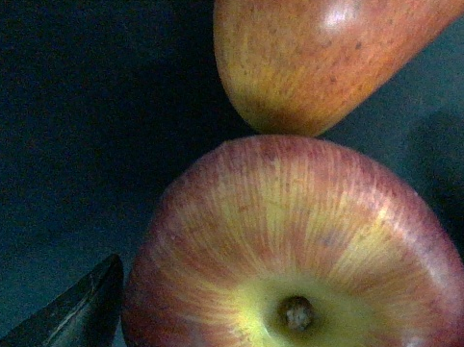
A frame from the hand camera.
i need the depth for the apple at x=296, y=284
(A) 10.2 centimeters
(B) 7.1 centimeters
(B)
